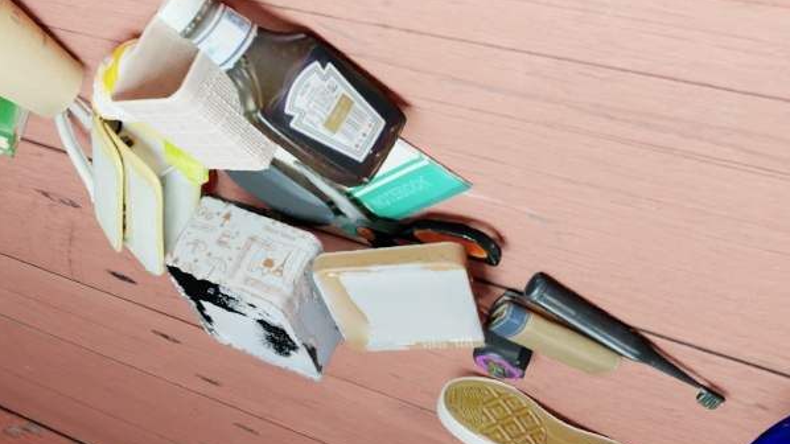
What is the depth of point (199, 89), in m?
0.895
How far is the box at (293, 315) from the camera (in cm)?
109.7
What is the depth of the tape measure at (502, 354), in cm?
121.5
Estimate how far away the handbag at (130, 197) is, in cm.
119.3
